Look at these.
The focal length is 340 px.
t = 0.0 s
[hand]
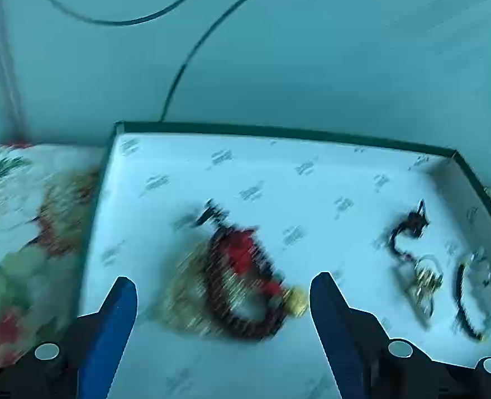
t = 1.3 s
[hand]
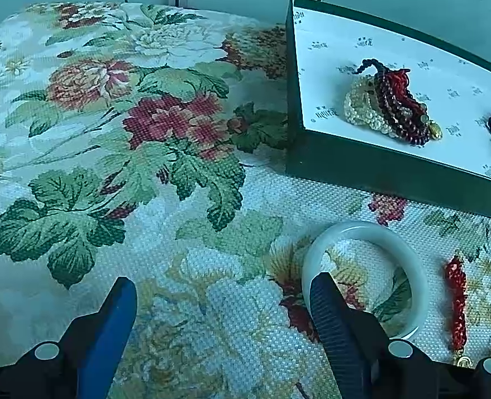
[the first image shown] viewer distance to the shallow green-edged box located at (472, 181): 29 centimetres
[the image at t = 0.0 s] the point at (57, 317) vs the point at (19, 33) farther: The point at (19, 33)
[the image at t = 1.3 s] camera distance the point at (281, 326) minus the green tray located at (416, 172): -3 centimetres
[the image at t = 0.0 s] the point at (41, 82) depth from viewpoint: 26 centimetres
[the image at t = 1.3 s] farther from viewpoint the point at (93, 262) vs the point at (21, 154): The point at (21, 154)
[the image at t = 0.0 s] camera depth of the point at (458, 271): 25 centimetres
